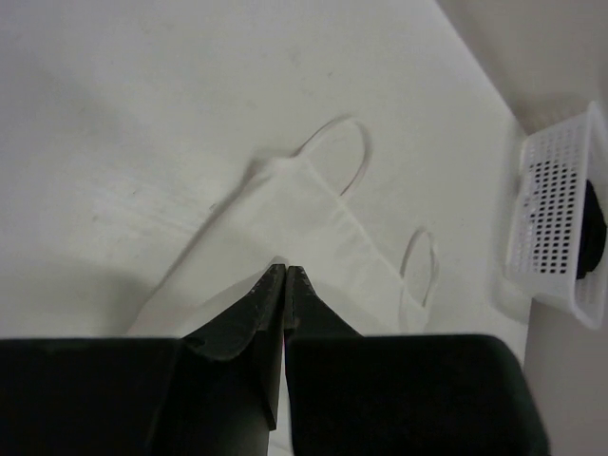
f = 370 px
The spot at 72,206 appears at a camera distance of 21.1 centimeters.
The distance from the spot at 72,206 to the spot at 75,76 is 7.5 centimeters.
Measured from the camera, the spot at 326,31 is 33.9 centimeters away.
